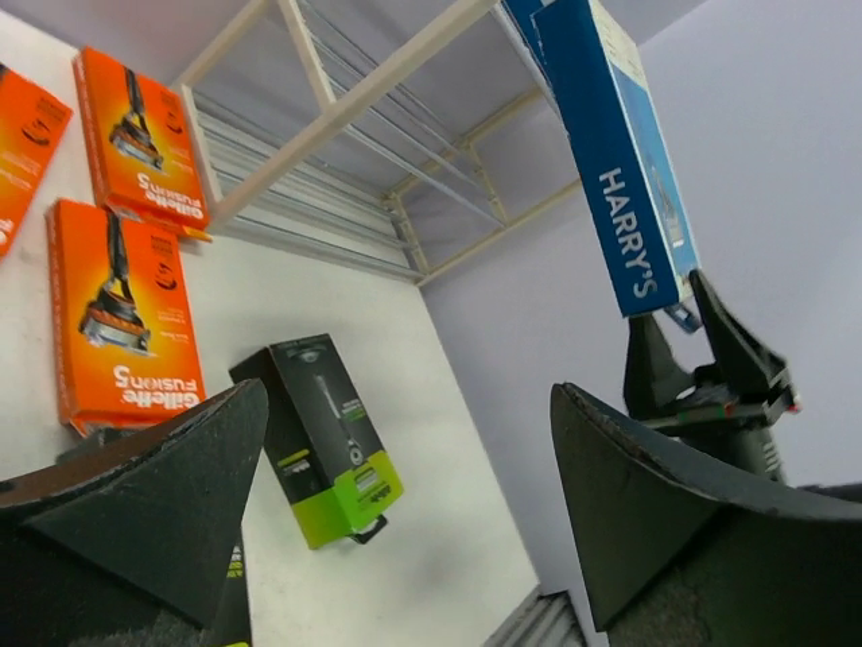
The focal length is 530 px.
Operator: If the black-and-lime pack seen at column 330, row 461 were nudged slightly to the right from the camera's view, would the black-and-lime pack seen at column 330, row 461 and the orange pack seen at column 124, row 333 end up closer together or further apart?
Robot: Further apart.
Operator: Which of the blue-and-white pack seen at column 587, row 59 or the black-and-lime pack seen at column 330, row 461 could the wrist camera touch with a shorter straight move?
Robot: The blue-and-white pack.
Operator: To get the orange pack seen at column 124, row 333 sliding toward the black-and-lime pack seen at column 330, row 461, which side of it do I hit, left or right, camera view?
Robot: Left.
Operator: If the photo is trimmed a little at a time from the top, which of the orange pack seen at column 124, row 333 or the blue-and-white pack seen at column 587, row 59 gets cut off first?
Robot: The blue-and-white pack.
